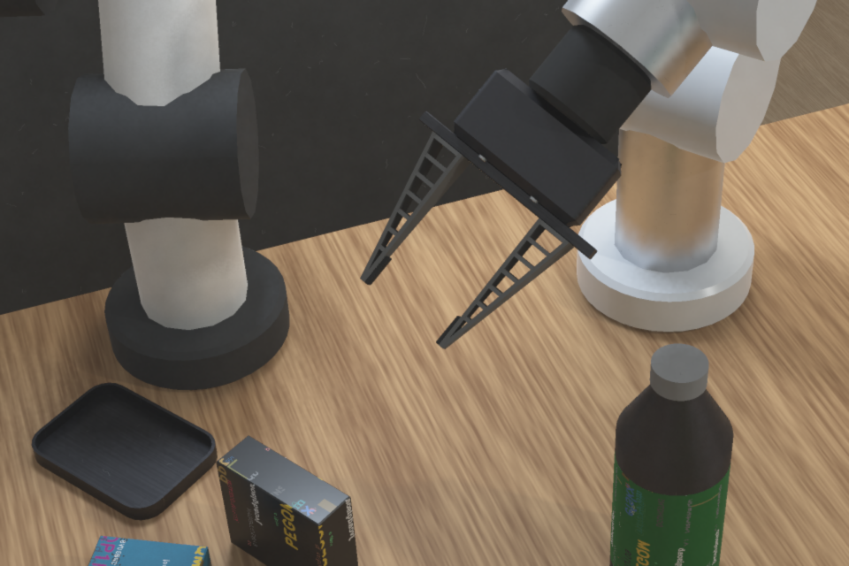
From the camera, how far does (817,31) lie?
313.1 centimetres

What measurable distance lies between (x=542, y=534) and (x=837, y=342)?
26.4 cm

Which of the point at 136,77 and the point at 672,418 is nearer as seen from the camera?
the point at 672,418

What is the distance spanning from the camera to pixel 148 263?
1.041 metres

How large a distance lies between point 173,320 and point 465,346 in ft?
0.652

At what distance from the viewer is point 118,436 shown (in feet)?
3.413

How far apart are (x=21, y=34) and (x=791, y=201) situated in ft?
2.245

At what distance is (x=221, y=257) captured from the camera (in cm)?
104.5

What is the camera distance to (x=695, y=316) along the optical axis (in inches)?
42.73

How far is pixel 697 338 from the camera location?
1092 mm

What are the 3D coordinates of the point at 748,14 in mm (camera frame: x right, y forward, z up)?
(154, 759, 128)

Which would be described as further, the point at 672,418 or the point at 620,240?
the point at 620,240

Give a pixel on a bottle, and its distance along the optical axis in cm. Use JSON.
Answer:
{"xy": [671, 467], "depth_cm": 84.0}

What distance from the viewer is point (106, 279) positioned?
5.263ft

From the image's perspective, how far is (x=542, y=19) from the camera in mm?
1589

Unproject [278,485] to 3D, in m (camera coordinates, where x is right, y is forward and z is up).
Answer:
(-0.083, 0.907, -0.115)

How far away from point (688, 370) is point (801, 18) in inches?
7.45

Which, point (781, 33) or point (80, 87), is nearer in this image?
point (781, 33)
